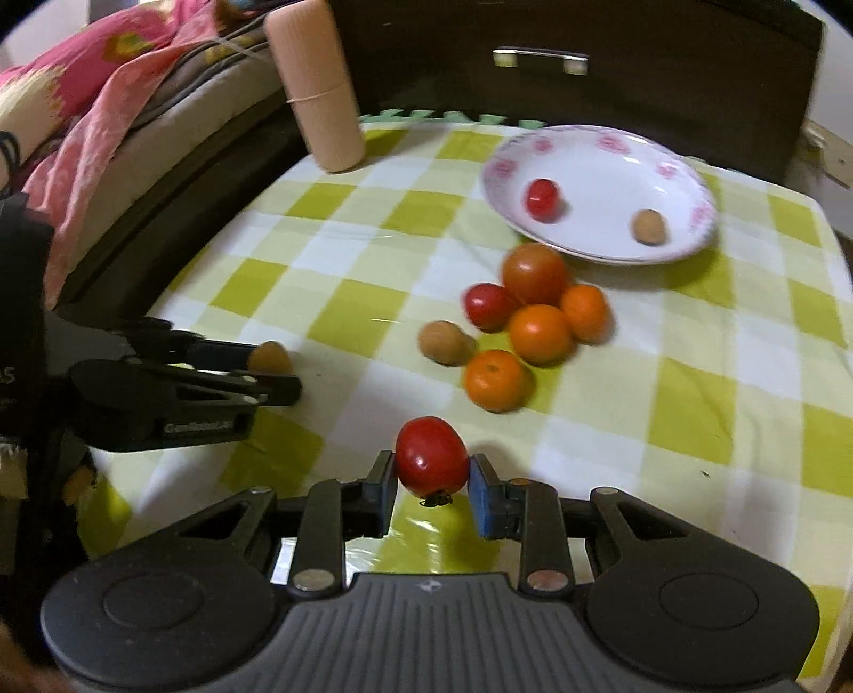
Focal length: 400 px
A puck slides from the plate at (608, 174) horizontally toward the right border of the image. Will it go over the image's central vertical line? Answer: No.
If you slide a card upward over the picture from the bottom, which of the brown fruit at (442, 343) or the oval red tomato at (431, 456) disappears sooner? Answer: The oval red tomato.
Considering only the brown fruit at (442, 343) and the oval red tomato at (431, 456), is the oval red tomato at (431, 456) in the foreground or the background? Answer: The foreground.
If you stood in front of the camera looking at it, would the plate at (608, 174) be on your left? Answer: Yes.
